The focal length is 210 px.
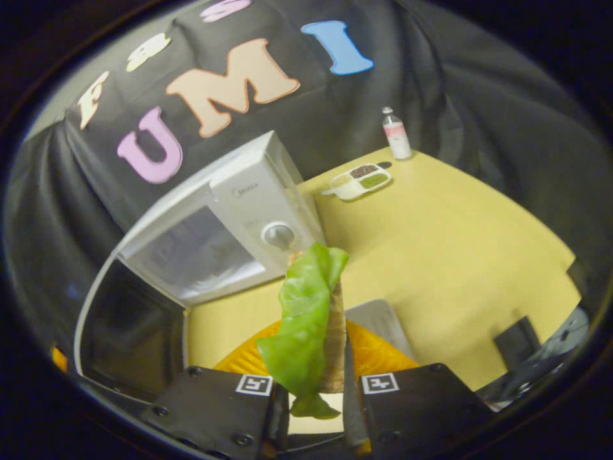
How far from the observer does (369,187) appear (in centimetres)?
53.2

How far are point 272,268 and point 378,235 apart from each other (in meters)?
0.219

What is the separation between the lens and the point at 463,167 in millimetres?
702

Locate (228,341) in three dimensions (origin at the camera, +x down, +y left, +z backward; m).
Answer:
(0.247, 0.155, -0.330)

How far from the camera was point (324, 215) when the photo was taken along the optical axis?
1.754 ft

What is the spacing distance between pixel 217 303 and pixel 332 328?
1.400 feet

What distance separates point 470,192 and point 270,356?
1.661 ft

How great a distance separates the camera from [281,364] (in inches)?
2.77

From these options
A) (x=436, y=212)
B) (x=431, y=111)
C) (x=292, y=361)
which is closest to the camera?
(x=292, y=361)

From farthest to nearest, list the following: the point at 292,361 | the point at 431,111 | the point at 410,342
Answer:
the point at 431,111
the point at 410,342
the point at 292,361

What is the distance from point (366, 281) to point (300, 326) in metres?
0.259

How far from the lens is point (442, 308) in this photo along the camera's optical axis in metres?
0.225

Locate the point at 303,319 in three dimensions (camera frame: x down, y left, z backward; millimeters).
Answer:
(51, 2, -95)

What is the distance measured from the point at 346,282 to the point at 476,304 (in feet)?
0.730

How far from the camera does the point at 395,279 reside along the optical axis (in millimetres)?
302

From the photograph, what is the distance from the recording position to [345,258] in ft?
0.409

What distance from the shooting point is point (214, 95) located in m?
0.504

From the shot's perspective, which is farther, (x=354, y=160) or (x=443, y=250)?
(x=354, y=160)

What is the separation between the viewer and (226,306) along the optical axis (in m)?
0.417

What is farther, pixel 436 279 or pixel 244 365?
pixel 436 279

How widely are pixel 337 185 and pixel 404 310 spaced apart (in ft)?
1.563

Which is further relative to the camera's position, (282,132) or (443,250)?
(282,132)

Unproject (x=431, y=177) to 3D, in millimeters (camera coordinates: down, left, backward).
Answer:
(-160, -329, -459)
